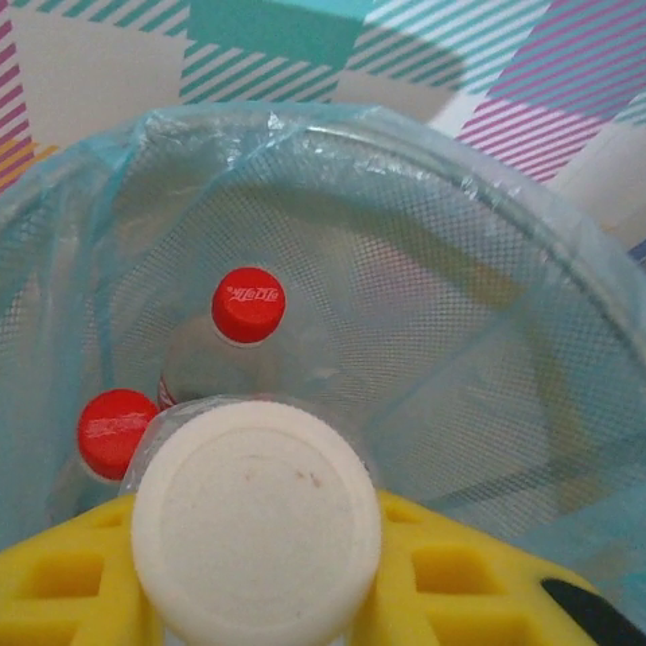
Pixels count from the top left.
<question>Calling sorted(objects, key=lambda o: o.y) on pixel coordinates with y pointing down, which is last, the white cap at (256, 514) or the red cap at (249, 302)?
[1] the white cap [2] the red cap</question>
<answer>1</answer>
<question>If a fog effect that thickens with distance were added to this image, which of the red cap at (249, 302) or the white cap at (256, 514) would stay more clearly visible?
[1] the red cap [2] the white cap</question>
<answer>2</answer>
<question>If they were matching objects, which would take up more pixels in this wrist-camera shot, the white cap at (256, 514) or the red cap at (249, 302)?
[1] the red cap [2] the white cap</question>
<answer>2</answer>
